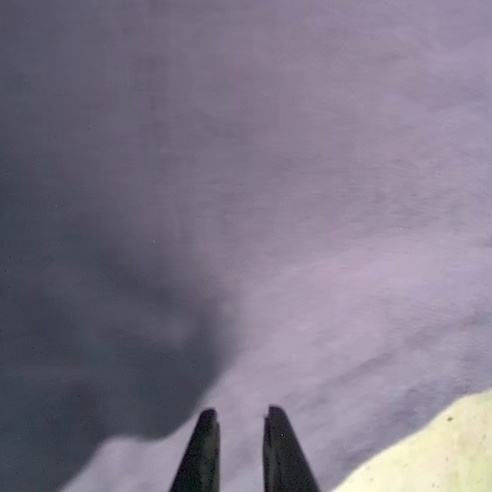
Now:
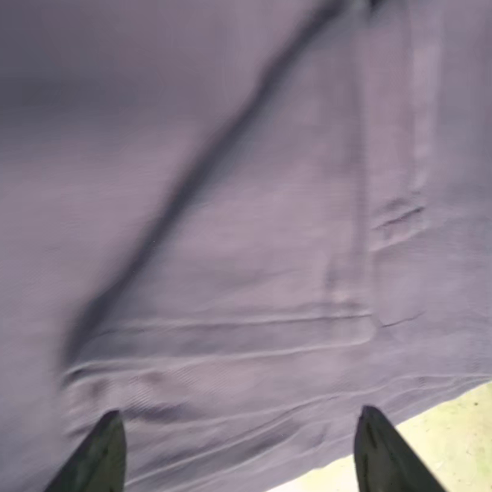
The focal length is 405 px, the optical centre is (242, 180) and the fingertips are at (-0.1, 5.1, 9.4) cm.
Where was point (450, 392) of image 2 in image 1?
[416, 424]
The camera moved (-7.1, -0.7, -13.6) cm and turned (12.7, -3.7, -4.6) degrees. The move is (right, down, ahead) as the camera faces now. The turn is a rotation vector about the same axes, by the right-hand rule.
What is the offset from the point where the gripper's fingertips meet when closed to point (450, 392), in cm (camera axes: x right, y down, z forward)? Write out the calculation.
Same point in image 1: (416, 424)
Lens distortion: small
Without the rotation = (416, 424) rotated by (-12.7, 3.7, 4.6) degrees = (457, 599)
Shift in y = 599 - 392 = 207 px
Pixels from centre = 599 - 180 = 419 px
Depth = (focal length * move down - pixels from centre * move ahead) / shift = (405 * (-0.7) - 419 * (-13.6)) / 207 = (-283.5 - (-5698.4)) / 207 = 5414.9 / 207 = 26.2 cm
Right of the camera ~ 13.5 cm
Down from the camera ~ 12.8 cm
From the fingertips = (right, down, depth) - fingertips = (13.5, 12.8, 26.2) - (-0.1, 5.1, 9.4) = (13.6, 7.7, 16.8) cm
Between the fingers? no
